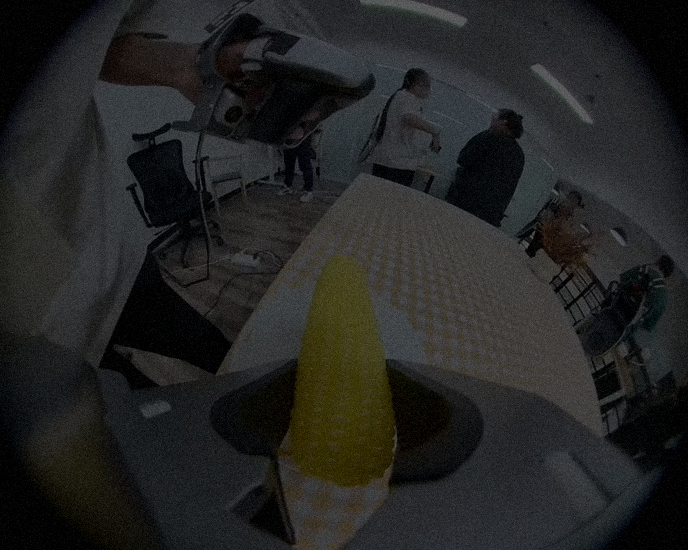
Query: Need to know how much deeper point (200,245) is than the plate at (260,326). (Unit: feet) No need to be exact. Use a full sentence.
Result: In this image, point (200,245) is behind the plate at (260,326) by roughly 4 feet.
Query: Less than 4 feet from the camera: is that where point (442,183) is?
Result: Nope
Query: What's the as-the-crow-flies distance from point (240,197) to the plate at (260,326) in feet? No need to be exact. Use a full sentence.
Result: From point (240,197) to the plate at (260,326) it is 8 feet.
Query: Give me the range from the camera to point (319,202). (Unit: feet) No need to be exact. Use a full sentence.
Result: The distance between the lens and point (319,202) is 7 feet.
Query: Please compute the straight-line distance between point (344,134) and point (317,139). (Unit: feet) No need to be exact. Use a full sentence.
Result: The distance of point (344,134) from point (317,139) is about 3 feet.
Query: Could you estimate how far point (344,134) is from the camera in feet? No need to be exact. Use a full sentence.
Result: The range from the camera to point (344,134) is 8 feet.
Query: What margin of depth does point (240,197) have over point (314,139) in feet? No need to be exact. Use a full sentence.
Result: Subtracting the depth of point (314,139) from that of point (240,197) gives 1 foot.
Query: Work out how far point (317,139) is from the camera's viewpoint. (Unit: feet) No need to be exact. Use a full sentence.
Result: The z-distance from the camera to point (317,139) is 5 feet.
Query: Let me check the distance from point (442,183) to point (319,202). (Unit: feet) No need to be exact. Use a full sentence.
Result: In the real scene, point (442,183) and point (319,202) are separated by 8 feet, point to point.
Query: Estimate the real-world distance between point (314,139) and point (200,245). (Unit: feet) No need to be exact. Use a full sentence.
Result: From point (314,139) to point (200,245) it is 6 feet.
